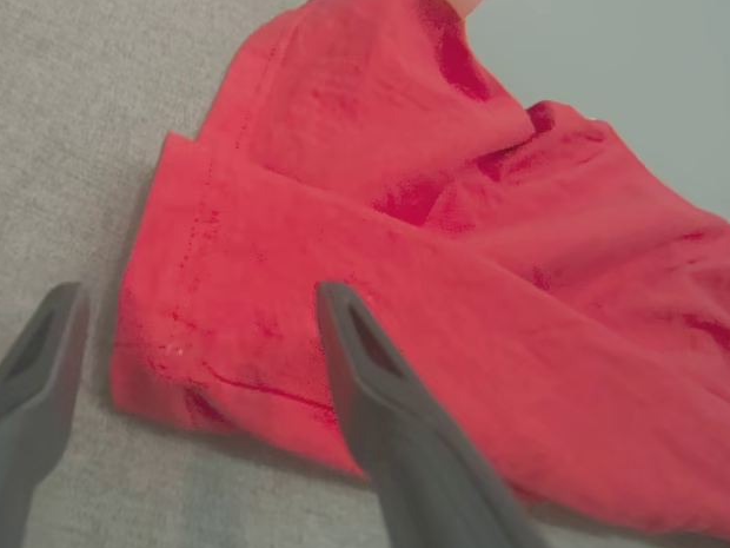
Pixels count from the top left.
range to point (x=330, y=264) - 149 mm
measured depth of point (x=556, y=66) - 824 mm
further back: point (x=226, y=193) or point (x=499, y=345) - point (x=499, y=345)
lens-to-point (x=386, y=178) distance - 191 mm
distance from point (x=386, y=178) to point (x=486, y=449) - 83 mm
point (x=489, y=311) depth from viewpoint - 175 mm
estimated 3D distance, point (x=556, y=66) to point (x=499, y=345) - 743 mm
